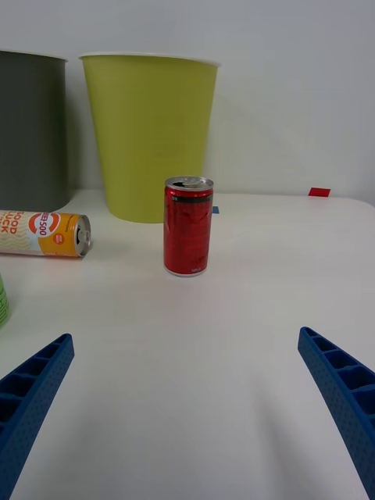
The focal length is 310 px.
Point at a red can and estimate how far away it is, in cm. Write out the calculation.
Location: (187, 226)
Endpoints: (186, 275), (189, 176)
Span in pixels = √((189 - 186)² + (275 - 176)²) = 99 px
True span ≈ 11.2 cm
Distance from the camera = focal length × true span / span in pixels = 310 × 11.2 / 99 = 35.1 cm
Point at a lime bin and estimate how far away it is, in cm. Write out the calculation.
Location: (148, 132)
Endpoints: (142, 223), (149, 56)
Span in pixels = √((149 - 142)² + (223 - 56)²) = 167 px
True span ≈ 22.9 cm
Distance from the camera = focal length × true span / span in pixels = 310 × 22.9 / 167 = 42.5 cm
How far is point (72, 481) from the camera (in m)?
0.168
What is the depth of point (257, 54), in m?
0.532
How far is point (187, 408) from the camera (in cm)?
21.0
